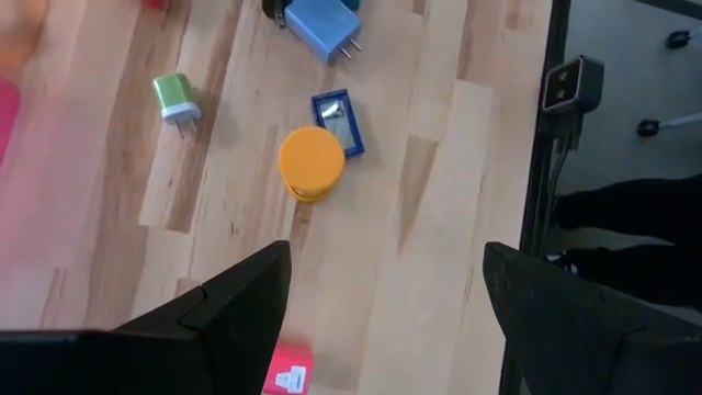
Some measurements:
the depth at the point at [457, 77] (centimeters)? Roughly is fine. About 36 centimeters.
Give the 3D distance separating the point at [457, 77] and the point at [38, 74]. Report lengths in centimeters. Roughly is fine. About 39 centimeters.
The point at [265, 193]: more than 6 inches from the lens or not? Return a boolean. True
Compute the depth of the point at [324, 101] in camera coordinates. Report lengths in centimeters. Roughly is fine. About 33 centimeters.
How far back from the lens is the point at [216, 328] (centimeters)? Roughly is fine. About 6 centimeters.
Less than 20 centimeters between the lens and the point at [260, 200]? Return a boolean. False
